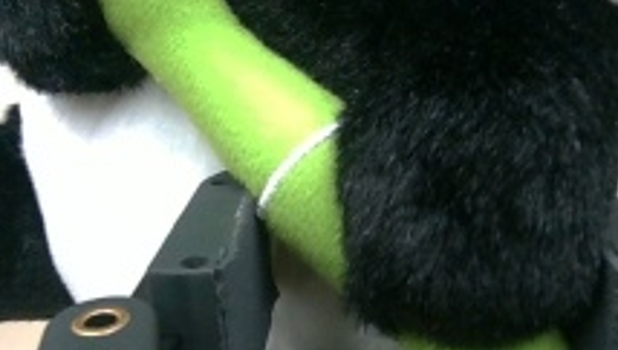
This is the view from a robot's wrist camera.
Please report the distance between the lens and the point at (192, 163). 108mm
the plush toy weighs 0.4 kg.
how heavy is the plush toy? the plush toy weighs 0.4 kg.
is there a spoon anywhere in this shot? no, there's no spoon in view.
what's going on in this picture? it's a close view of a fuzzy black and white plush toy with a green fabric piece running diagonally across it, and dark grey gripper parts are near the bottom left.
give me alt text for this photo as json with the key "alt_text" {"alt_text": "close-up of black and white plush fur with a bright green fabric piece across it and dark gripper parts at the lower left"}
